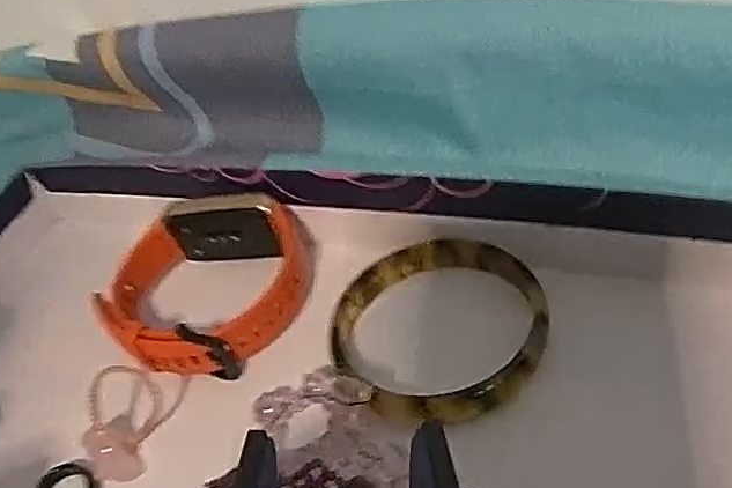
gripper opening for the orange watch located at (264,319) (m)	0.067
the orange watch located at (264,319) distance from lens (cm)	20.7
